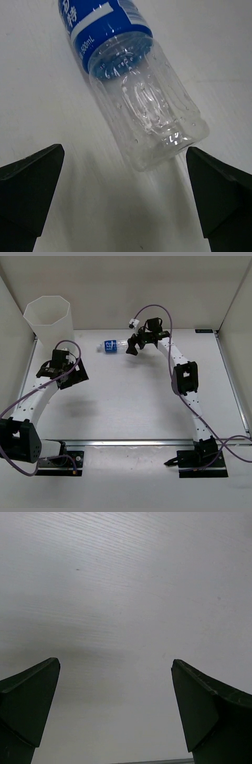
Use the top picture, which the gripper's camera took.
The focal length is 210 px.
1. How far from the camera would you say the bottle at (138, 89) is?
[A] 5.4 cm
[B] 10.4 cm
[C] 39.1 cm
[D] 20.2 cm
[D]
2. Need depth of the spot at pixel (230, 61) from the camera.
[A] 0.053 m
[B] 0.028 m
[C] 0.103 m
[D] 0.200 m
[D]
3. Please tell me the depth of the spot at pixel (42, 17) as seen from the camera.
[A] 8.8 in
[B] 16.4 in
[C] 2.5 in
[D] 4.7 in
[A]
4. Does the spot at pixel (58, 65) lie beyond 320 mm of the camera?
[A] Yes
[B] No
[B]
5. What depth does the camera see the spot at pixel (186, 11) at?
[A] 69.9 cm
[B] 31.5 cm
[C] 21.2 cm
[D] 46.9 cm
[C]
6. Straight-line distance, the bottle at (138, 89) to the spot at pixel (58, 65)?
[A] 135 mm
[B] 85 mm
[B]
